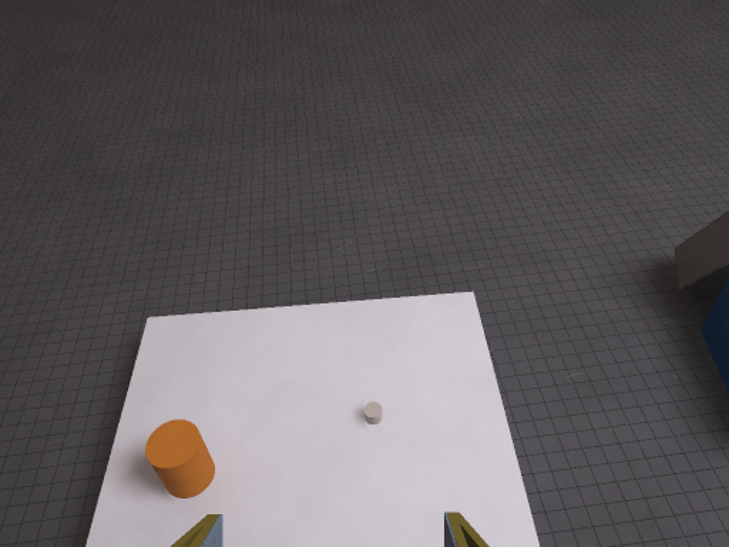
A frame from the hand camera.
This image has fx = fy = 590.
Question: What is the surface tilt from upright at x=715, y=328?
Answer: 0°

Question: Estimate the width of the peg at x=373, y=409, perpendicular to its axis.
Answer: 9 mm

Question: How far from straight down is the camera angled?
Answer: 46°

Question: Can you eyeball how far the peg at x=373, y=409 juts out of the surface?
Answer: 6 mm

